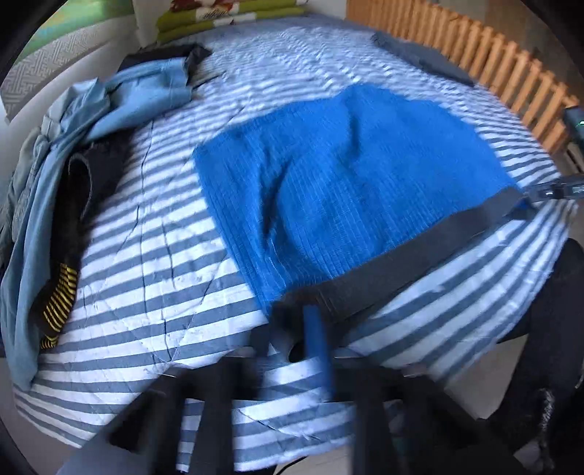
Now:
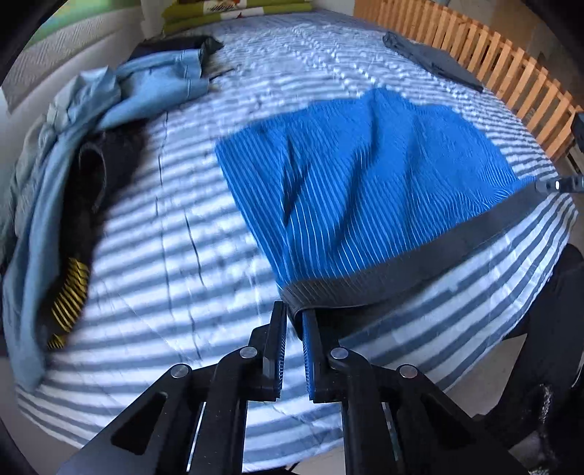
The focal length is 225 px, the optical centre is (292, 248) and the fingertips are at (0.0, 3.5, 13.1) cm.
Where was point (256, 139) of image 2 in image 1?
[231, 143]
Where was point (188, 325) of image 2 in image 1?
[161, 327]
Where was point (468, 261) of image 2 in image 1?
[454, 260]
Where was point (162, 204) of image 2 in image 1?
[143, 210]
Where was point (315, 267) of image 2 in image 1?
[288, 270]
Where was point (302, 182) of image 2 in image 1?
[278, 185]
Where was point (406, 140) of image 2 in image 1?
[388, 137]
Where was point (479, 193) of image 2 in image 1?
[467, 188]
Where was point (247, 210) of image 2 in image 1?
[219, 214]
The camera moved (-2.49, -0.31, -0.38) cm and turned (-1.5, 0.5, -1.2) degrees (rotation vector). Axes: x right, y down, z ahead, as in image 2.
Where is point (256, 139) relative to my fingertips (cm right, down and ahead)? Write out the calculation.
Match in image 1: (231, 143)
Lens distortion: too large to triangulate
Estimated depth: about 20.9 cm
Right of the camera: about -3.7 cm
Down from the camera: about -11.2 cm
Offset = (right, down, depth) - fingertips = (-3.7, -11.2, 20.9) - (0.0, 3.5, 13.1) = (-3.7, -14.7, 7.8) cm
Between the fingers? no
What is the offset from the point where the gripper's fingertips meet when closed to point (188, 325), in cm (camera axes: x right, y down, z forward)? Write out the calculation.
Match in image 1: (161, 327)
Lens distortion: too large to triangulate
Estimated depth: about 14.7 cm
Right of the camera: about -7.7 cm
Down from the camera: about 5.7 cm
Offset = (right, down, depth) - fingertips = (-7.7, 5.7, 14.7) - (0.0, 3.5, 13.1) = (-7.7, 2.2, 1.6) cm
Between the fingers? no
